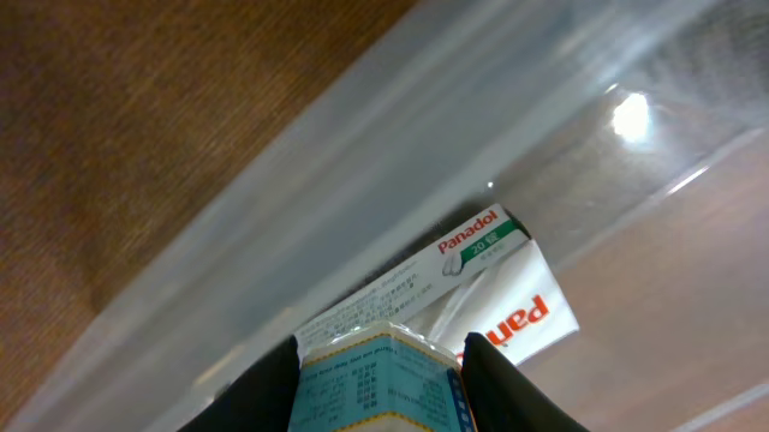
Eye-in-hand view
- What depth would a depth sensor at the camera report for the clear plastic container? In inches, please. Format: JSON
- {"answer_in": 4.8}
